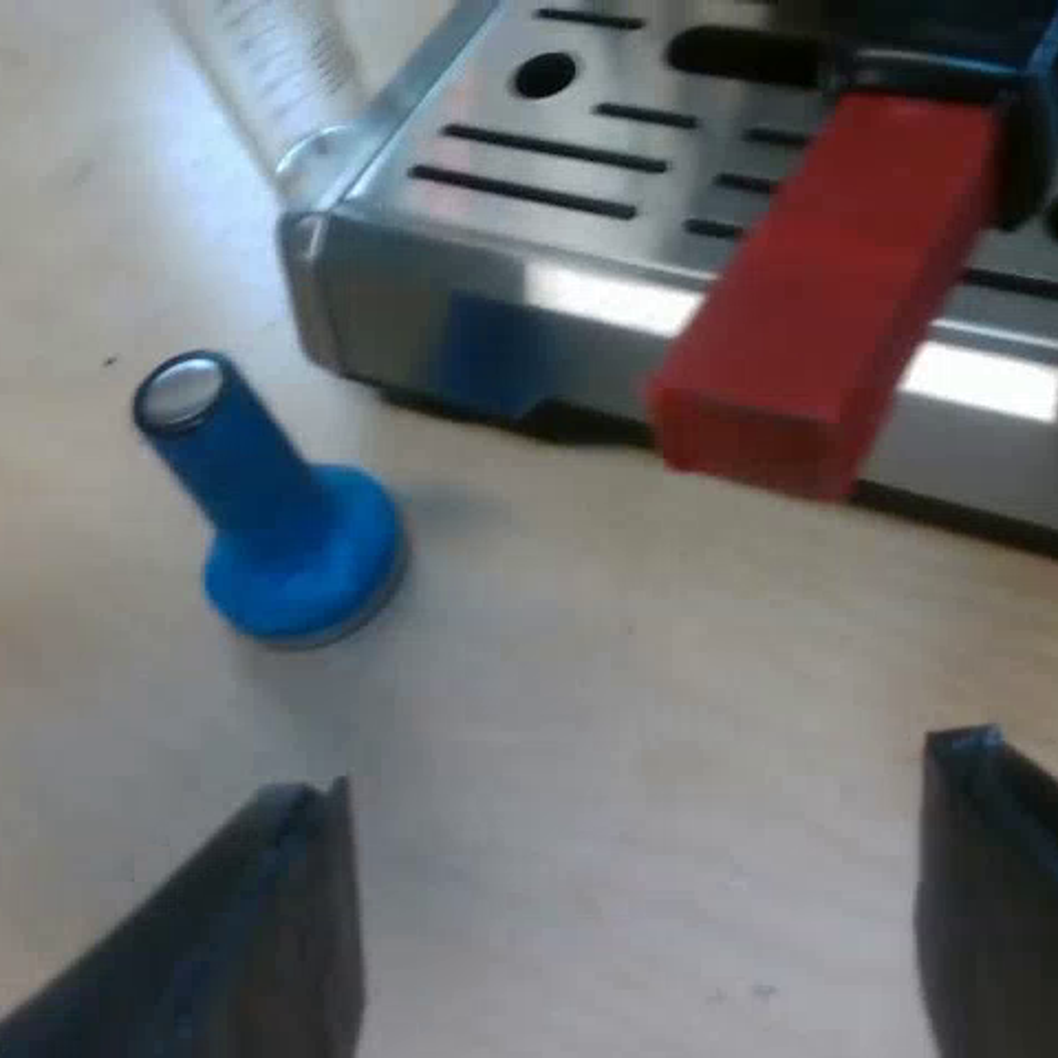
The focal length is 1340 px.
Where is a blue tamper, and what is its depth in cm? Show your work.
Location: (276, 530)
Edge pixels: (133, 413), (375, 611)
Apparent size = sqrt((375 - 133)^2 + (611 - 413)^2) = 313 px
Real size ≈ 7.4 cm
Depth = focal length * real size / apparent size = 1340 * 7.4 / 313 = 31.7 cm
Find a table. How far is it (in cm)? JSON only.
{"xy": [616, 728], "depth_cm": 30.1}
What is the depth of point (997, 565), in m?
0.30
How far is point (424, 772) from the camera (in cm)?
30.7
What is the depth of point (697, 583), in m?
0.32
